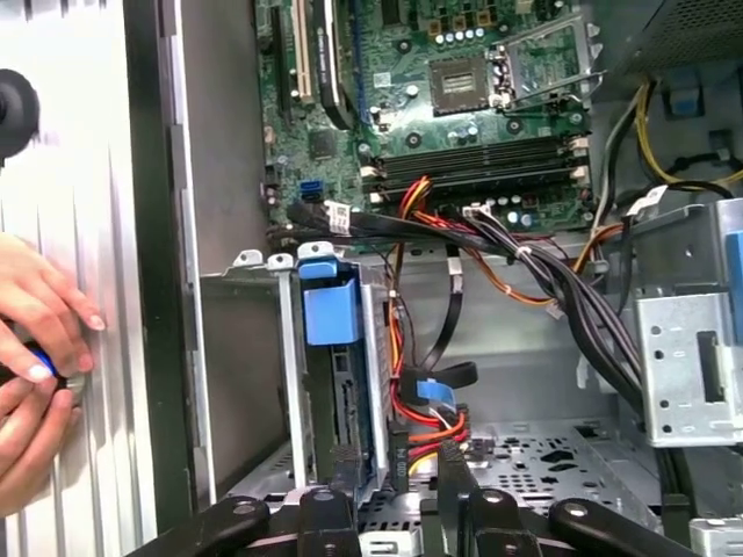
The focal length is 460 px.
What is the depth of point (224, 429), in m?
0.261
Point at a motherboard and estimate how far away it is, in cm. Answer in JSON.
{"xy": [388, 93], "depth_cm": 35.5}
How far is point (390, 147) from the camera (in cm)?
35.4
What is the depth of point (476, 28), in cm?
34.4
